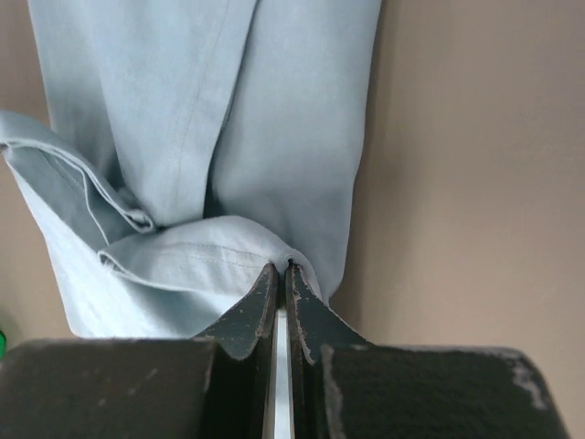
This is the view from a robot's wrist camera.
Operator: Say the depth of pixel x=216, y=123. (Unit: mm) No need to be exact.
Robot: about 193 millimeters
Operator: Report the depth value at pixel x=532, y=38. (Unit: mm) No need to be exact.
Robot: about 142 millimeters
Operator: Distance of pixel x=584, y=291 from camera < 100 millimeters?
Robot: nope
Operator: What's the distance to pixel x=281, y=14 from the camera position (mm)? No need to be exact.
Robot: about 166 millimeters
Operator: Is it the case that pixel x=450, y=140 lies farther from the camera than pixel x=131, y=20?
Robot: nope
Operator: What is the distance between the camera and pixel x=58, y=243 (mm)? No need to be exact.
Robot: about 228 millimeters
